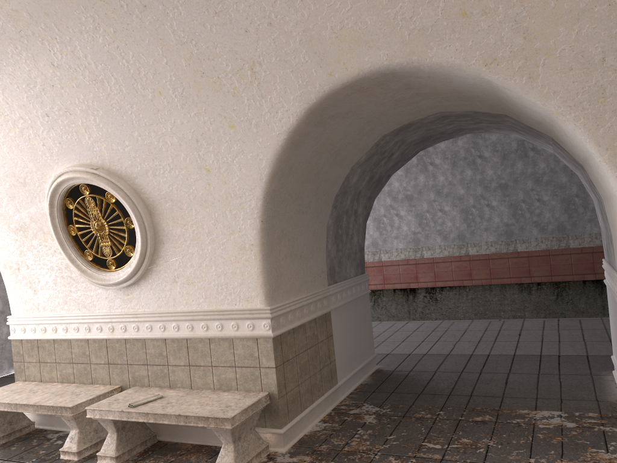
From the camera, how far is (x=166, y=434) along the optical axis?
5.06 metres

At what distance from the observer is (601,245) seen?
10.7m

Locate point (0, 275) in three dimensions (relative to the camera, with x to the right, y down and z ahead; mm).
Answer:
(-5015, 722, 8712)

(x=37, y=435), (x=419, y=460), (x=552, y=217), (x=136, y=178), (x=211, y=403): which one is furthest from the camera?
(x=552, y=217)

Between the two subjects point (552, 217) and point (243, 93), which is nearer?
point (243, 93)

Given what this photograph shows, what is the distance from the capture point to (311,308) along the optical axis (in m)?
5.27

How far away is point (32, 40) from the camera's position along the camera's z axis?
3993 mm

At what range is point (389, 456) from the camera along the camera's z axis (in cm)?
423

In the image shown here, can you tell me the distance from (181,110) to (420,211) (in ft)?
28.3

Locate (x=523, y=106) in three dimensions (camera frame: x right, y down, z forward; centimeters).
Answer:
(154, -90, 384)

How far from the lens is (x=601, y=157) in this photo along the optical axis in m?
3.32

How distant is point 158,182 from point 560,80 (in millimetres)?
3204

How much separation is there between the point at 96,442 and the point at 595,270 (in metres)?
9.72

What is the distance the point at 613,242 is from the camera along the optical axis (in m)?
4.52

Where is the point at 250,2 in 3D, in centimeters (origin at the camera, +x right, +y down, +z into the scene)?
(-37, -146, 339)

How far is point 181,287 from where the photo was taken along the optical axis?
16.1ft

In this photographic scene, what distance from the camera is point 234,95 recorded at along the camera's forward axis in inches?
155

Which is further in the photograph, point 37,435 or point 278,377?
point 37,435

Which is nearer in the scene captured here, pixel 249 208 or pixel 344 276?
pixel 249 208

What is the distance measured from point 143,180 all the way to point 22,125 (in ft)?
3.93

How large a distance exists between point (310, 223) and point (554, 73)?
106 inches

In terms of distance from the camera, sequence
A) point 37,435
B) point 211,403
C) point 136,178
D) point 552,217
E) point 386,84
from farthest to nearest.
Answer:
point 552,217 > point 37,435 > point 136,178 > point 211,403 > point 386,84

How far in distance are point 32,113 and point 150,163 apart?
1127 mm
